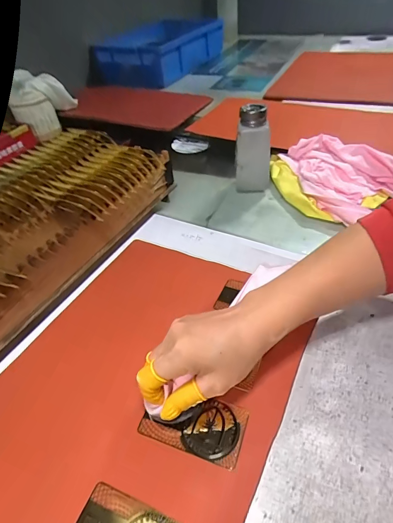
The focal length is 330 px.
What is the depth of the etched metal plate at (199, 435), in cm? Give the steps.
Edge pixels: (145, 411), (240, 449)
True size ≈ 8.7 cm
Apparent size = √((240 - 145)² + (449 - 411)²) = 102 px
Distance = focal length · true size / apparent size = 330 · 8.7 / 102 = 28.1 cm
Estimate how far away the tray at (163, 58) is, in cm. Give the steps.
Edge pixels: (89, 53), (221, 51)
True size ≈ 40.6 cm
Apparent size = √((221 - 89)² + (53 - 51)²) = 132 px
Distance = focal length · true size / apparent size = 330 · 40.6 / 132 = 101.5 cm
